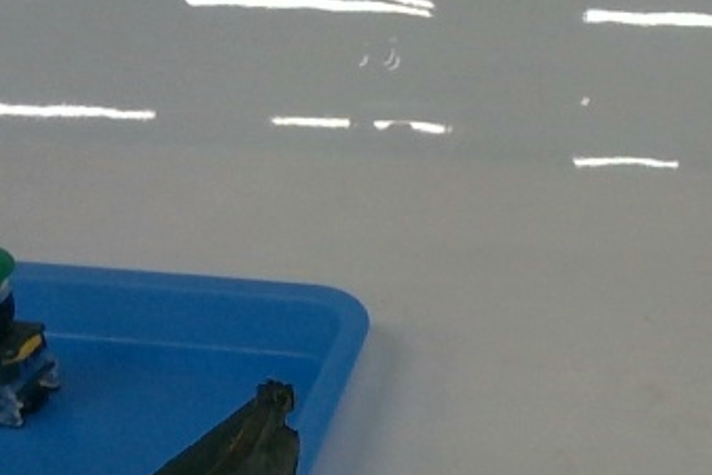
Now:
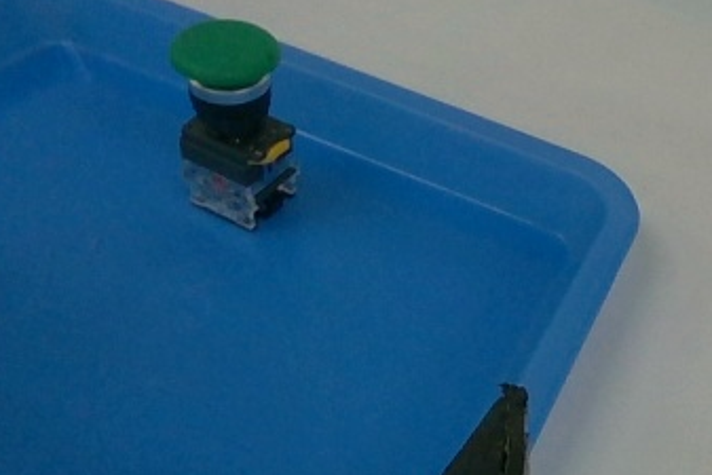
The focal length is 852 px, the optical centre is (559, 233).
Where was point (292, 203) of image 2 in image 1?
[58, 395]
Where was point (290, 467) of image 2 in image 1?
out of view
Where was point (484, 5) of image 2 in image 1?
[223, 191]
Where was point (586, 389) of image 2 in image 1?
[349, 469]
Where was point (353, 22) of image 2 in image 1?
[101, 233]
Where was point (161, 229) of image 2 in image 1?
out of view
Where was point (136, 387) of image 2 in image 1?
out of view
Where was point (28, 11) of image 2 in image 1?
out of view
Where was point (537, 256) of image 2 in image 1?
[293, 377]
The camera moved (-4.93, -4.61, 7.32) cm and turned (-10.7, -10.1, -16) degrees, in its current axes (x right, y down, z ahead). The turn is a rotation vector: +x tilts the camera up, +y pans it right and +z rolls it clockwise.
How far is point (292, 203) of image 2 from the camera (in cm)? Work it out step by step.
Match in image 1: (58, 395)
Lens distortion: small
Without the rotation = (58, 395) rotated by (10.7, 10.1, 16) degrees = (241, 117)
Parallax in y = 117 - 203 = -86 px
Pixels from centre = 117 - 233 = -116 px
Depth = (focal length * move down - pixels from centre * move ahead) / parallax = (852 * (-4.61) - (-116) * 7.32) / (-86) = (-3927.72 - (-849.12)) / (-86) = -3078.6 / (-86) = 35.8 cm
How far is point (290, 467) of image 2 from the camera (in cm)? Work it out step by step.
Match in image 1: out of view, so can't triangulate
Depth by eye: about 27.3 cm
